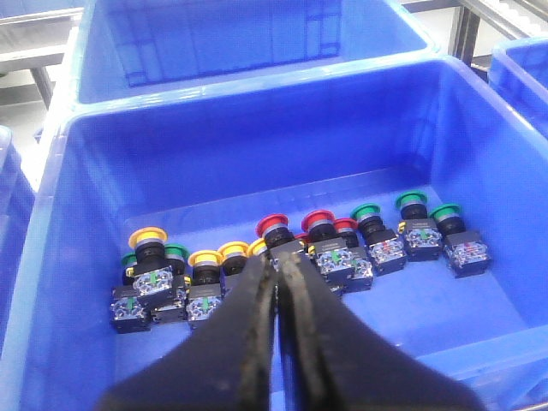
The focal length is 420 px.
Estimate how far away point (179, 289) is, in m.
0.413
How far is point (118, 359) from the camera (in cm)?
40.3
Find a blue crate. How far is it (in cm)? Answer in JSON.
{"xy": [139, 47], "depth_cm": 70.6}
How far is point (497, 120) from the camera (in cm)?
39.6
